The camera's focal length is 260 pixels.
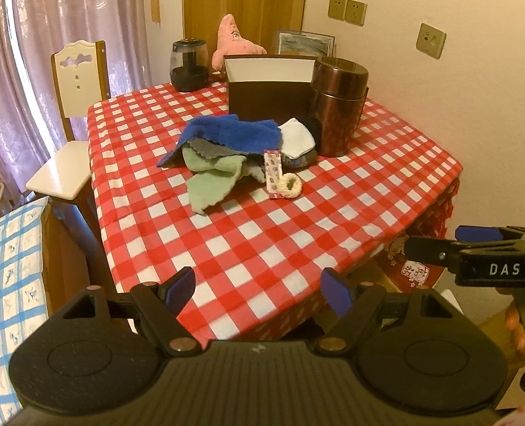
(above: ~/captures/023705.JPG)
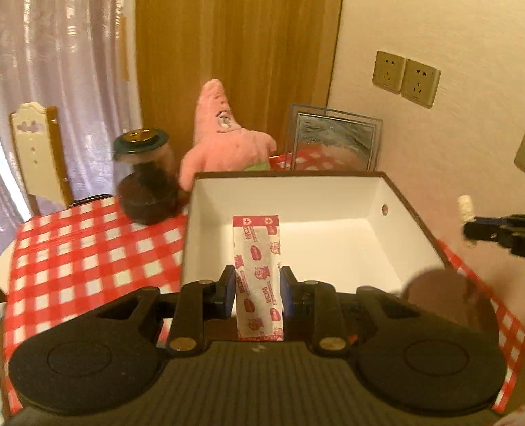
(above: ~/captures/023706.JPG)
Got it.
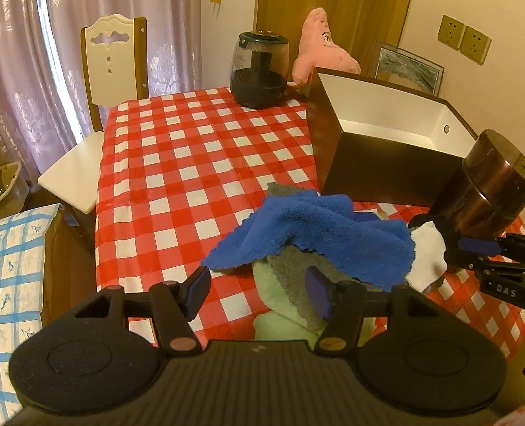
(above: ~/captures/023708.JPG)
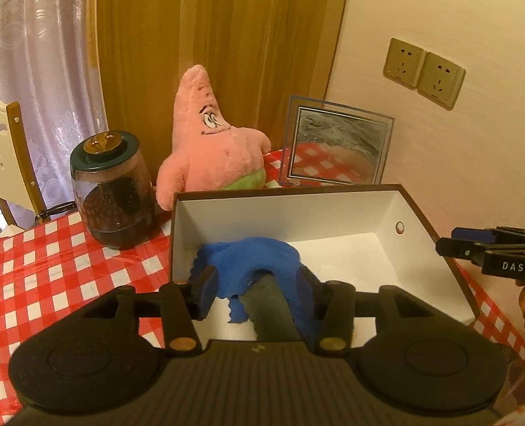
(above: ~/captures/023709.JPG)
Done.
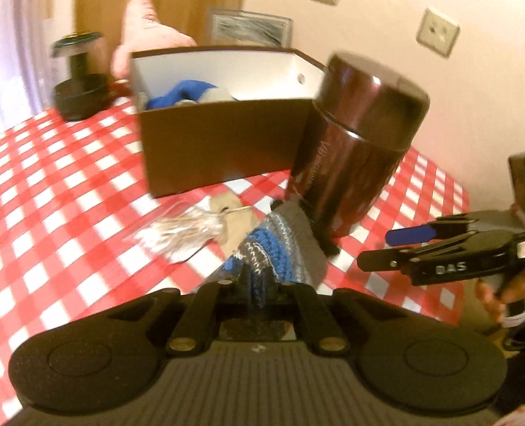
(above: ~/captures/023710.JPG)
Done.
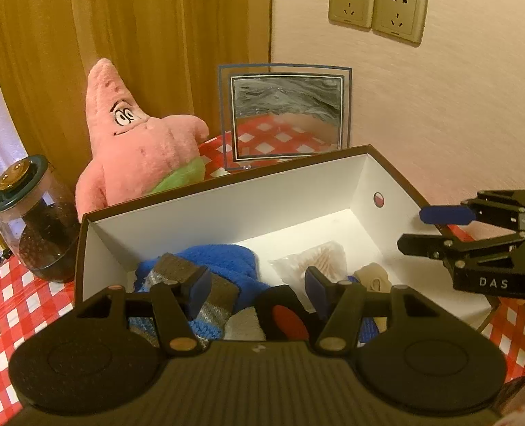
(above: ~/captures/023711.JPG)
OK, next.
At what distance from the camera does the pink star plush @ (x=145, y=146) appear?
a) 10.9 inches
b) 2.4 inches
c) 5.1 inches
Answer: a)
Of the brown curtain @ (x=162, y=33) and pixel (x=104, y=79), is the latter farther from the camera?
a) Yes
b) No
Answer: b)
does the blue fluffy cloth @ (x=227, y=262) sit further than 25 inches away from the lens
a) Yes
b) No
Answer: b)
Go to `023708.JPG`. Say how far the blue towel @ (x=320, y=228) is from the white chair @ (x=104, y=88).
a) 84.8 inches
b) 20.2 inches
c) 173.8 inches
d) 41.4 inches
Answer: d)
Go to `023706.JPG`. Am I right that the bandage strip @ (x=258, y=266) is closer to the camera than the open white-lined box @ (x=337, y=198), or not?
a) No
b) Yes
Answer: b)
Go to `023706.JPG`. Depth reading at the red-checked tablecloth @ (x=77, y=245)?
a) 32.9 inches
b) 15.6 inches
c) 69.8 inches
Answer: b)
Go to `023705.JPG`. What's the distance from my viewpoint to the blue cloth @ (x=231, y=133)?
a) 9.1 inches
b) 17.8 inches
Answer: b)
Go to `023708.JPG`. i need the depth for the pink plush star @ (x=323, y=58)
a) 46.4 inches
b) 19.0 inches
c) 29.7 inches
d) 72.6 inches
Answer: b)
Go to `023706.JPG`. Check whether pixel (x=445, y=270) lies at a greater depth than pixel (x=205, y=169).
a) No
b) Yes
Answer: a)
